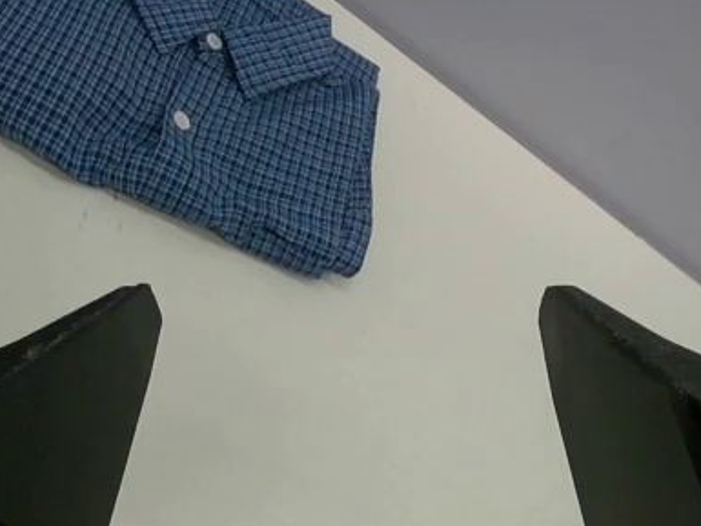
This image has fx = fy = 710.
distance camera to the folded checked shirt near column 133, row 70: 17.5 inches
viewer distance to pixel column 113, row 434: 5.2 inches
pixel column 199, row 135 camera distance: 17.9 inches
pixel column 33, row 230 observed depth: 15.7 inches
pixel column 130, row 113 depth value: 17.2 inches
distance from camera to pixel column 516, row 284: 23.0 inches
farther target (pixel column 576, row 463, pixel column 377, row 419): pixel column 377, row 419
